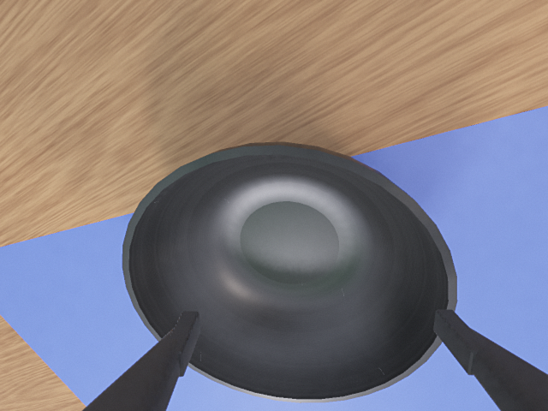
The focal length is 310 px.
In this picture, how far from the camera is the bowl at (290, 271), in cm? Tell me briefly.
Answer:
Its depth is about 17.2 cm.
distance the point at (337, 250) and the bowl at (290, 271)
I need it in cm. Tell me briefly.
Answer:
~3.0 cm
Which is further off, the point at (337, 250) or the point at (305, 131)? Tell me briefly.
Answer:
I think the point at (337, 250).
